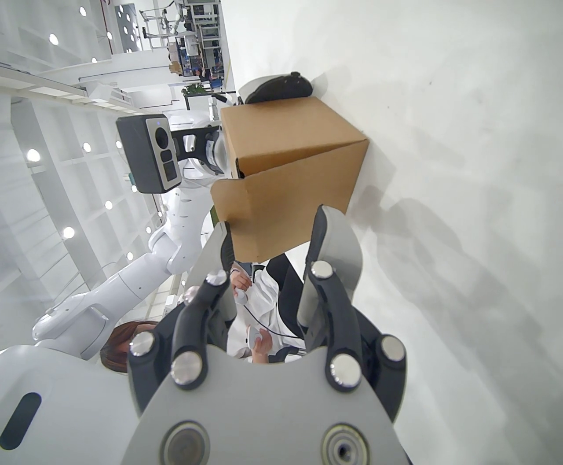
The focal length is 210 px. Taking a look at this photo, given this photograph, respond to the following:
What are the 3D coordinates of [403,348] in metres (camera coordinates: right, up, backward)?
(0.042, -0.041, -0.065)

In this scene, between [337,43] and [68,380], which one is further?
[68,380]

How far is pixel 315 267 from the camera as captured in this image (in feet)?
0.273

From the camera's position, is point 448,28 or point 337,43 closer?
point 448,28

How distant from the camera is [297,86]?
0.522 ft

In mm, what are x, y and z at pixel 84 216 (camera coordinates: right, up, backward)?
(-4302, 132, -4461)

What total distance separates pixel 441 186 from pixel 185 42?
20.397 feet

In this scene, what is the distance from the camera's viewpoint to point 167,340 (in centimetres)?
6.7

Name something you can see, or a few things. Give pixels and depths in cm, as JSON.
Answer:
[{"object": "carton", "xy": [289, 131], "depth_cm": 12.8}]

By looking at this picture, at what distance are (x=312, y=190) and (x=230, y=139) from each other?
0.192 feet

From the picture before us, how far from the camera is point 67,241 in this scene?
4.088 m

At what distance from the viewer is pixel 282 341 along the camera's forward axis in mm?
764

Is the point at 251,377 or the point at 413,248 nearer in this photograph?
the point at 251,377

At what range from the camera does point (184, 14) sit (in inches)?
161.77

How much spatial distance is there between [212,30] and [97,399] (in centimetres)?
607.4

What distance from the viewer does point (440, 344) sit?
10.2 cm

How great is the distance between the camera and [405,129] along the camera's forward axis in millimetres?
96

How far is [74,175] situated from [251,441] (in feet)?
20.618
